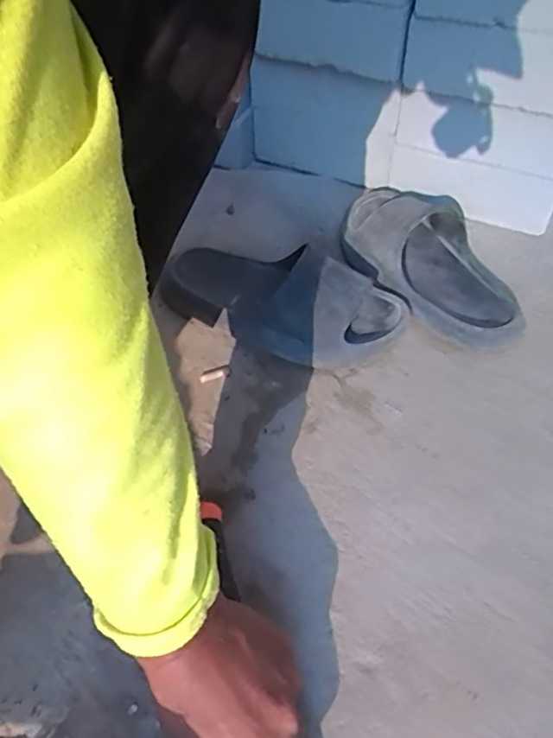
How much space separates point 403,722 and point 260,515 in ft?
0.58

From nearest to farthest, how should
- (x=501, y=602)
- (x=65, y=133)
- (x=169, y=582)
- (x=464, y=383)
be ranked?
1. (x=65, y=133)
2. (x=169, y=582)
3. (x=501, y=602)
4. (x=464, y=383)

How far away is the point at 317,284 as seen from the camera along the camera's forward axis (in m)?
0.53

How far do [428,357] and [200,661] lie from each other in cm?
35.3

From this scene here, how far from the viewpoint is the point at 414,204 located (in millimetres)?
636

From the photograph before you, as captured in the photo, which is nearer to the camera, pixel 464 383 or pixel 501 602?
pixel 501 602

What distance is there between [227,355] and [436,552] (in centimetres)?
26.8

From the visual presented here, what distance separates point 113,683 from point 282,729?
0.446 feet

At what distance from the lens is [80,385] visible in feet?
0.71

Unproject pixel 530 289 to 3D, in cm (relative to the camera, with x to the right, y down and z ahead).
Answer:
(27.1, -8.4, 61.2)

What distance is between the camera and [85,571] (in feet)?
0.95

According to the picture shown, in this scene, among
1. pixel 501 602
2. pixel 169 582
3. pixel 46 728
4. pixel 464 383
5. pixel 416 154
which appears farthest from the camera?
pixel 416 154

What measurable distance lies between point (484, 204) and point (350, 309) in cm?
27.2

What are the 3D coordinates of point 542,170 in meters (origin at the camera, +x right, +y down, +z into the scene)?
(0.273, -0.204, 0.591)

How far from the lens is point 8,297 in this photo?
7.39 inches

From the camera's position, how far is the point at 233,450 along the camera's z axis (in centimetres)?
51.0

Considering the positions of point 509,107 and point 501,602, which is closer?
point 501,602

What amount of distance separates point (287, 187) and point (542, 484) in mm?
475

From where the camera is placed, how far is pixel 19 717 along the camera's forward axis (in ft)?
1.24

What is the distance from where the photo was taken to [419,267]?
2.031ft

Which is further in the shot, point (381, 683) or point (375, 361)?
point (375, 361)

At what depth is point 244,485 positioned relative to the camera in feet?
1.60

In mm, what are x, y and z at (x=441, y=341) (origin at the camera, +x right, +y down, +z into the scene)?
(160, -26, 558)
